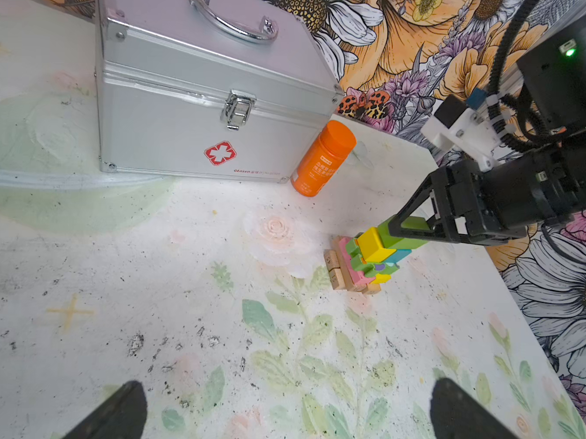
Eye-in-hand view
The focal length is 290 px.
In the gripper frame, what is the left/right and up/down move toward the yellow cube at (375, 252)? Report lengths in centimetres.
10.7 cm right, 9.5 cm down.
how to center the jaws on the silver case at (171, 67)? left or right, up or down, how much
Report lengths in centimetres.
10.2 cm left, 9.2 cm up.
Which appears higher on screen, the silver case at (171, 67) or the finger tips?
The silver case at (171, 67).
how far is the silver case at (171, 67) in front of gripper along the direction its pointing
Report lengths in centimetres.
23.5 cm.
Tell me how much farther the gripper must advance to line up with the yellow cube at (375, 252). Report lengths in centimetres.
24.7 cm.
